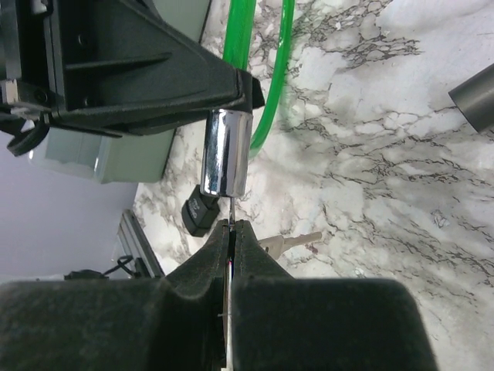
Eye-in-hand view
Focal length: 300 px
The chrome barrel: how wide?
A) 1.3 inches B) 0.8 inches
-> B) 0.8 inches
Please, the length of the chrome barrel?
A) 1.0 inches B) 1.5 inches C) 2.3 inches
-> B) 1.5 inches
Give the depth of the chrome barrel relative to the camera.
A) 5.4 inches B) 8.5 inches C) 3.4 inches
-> A) 5.4 inches
